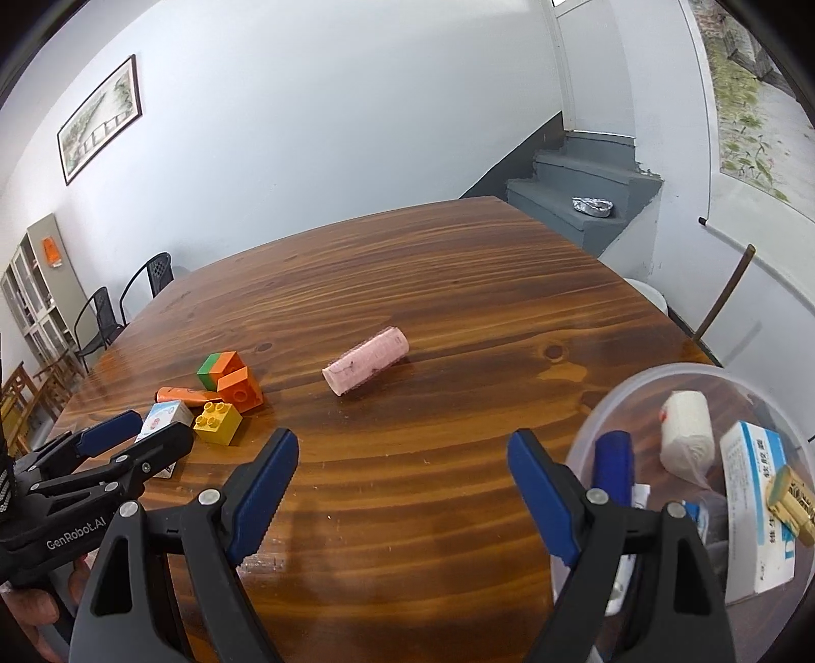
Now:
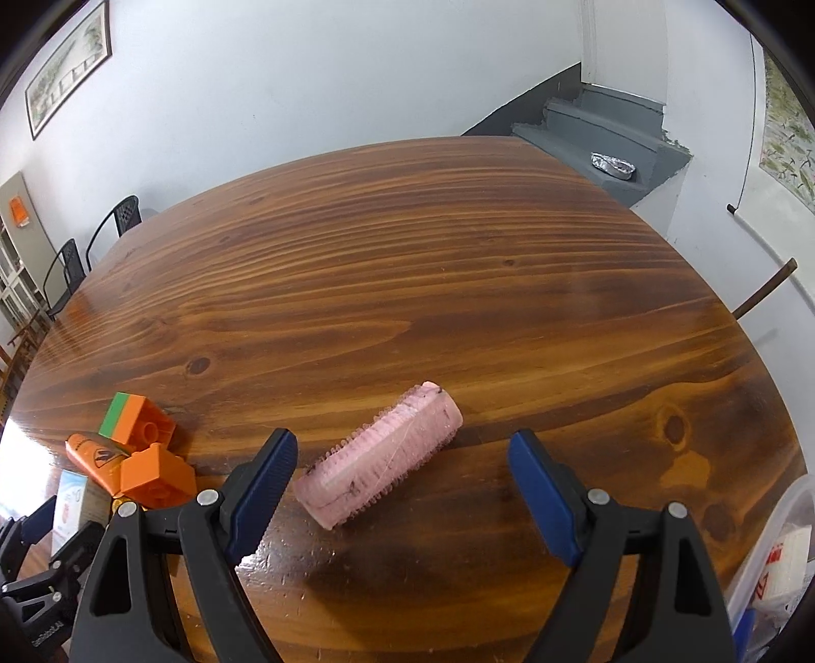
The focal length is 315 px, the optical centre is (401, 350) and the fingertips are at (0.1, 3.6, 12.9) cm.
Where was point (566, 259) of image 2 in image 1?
[497, 275]
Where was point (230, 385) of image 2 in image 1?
[285, 353]
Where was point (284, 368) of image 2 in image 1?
[318, 342]
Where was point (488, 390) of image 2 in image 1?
[428, 340]
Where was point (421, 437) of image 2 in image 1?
[386, 348]
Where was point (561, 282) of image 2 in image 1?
[489, 287]
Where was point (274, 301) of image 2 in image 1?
[310, 314]
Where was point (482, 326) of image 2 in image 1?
[430, 313]
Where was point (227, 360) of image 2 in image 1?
[282, 343]
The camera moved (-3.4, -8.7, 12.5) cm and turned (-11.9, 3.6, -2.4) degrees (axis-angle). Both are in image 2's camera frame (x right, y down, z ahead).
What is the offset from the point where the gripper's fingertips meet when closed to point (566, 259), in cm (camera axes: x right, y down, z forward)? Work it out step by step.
In image 1: (497, 275)
Lens distortion: too large to triangulate
Depth by eye: about 21.5 cm
Right of the camera: about 12.9 cm
Down from the camera: about -7.1 cm
From the fingertips = (right, down, depth) - fingertips = (12.9, -7.1, 21.5) - (0.1, 3.6, 12.9) = (12.8, -10.7, 8.6) cm
If I closed now, would that point be between the fingertips? no
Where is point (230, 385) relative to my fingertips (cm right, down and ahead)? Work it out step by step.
In image 1: (285, 353)
Lens distortion: large, but it has little effect on this depth
With the camera's turn undone = (285, 353) rotated by (11.9, -3.6, 2.4) degrees = (260, 280)
Parallax in y = 280 - 385 = -105 px
Pixels from centre = 280 - 350 = -70 px
Depth = (focal length * move down - pixels from centre * move ahead) / parallax = (315 * (-8.7) - (-70) * 12.5) / (-105) = (-2740.5 - (-875)) / (-105) = -1865.5 / (-105) = 17.8 cm
Right of the camera: about -10.9 cm
Down from the camera: about 2.2 cm
From the fingertips = (right, down, depth) - fingertips = (-10.9, 2.2, 17.8) - (0.1, 3.6, 12.9) = (-11.0, -1.4, 4.9) cm
If I closed now, would that point be between the fingertips? no
